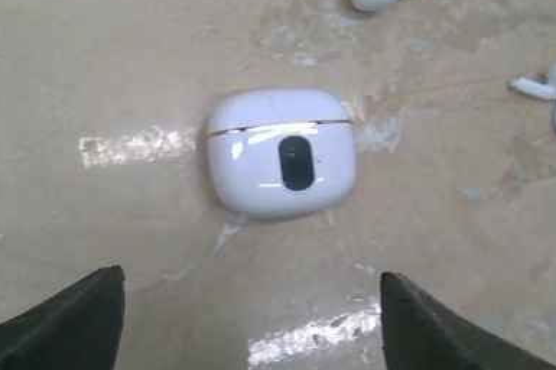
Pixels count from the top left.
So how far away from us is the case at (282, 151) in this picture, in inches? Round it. From where the picture was taken, the case at (282, 151) is about 8 in away.
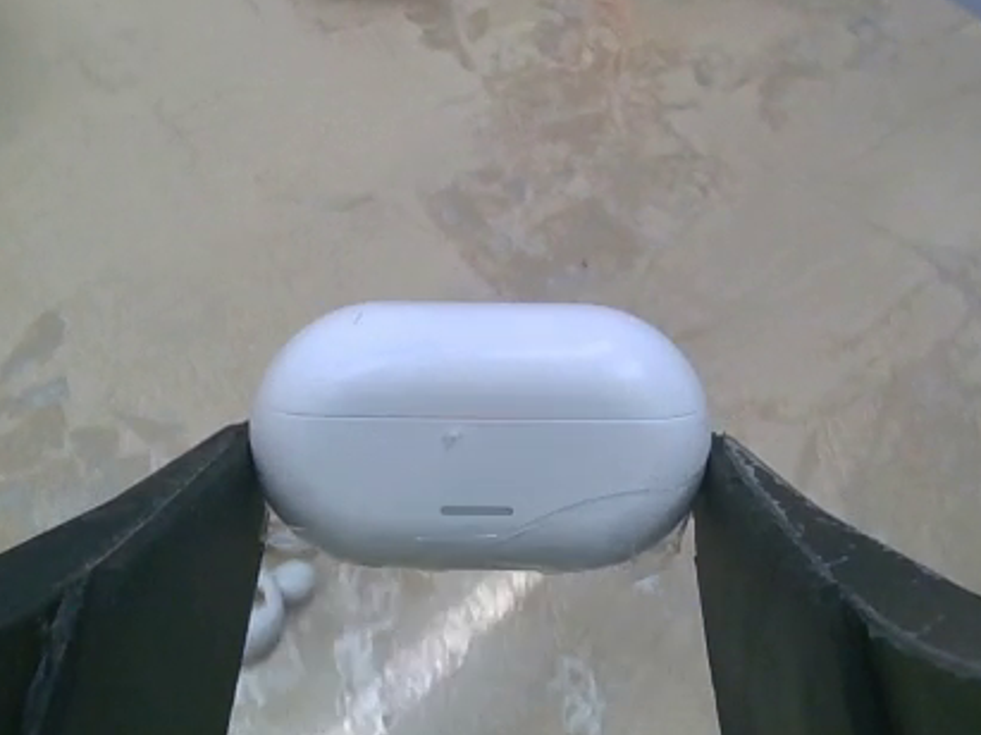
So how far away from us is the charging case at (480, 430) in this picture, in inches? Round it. From where the picture was taken, the charging case at (480, 430) is about 5 in away.
